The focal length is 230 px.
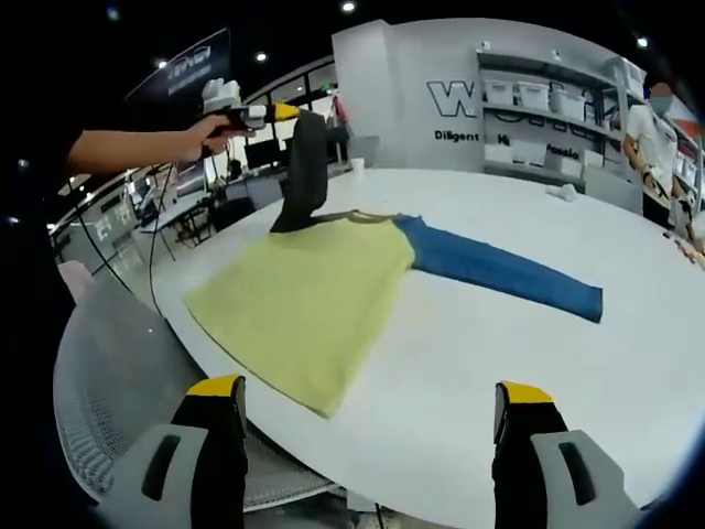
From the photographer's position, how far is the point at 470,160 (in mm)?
2224

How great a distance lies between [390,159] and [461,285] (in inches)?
101.83

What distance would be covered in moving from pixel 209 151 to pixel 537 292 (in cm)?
58.0

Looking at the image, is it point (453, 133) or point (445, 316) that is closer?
point (445, 316)

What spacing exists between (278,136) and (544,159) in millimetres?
4343

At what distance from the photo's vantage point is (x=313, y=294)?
1.045ft

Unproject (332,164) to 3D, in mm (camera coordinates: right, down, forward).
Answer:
(-399, -1311, 2523)

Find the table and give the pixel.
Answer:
(617, 364)

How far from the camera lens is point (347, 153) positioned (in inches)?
101.52

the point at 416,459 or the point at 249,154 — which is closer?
the point at 416,459

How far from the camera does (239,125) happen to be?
308 millimetres

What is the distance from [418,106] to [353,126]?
0.816 m

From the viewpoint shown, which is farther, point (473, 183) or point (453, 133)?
point (453, 133)

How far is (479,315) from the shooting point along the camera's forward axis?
0.246 m

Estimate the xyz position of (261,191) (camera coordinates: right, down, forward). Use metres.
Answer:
(-1.143, -0.926, 2.261)

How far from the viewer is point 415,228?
1.467 ft

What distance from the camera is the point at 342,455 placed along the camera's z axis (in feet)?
0.463

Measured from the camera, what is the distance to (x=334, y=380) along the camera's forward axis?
7.98 inches
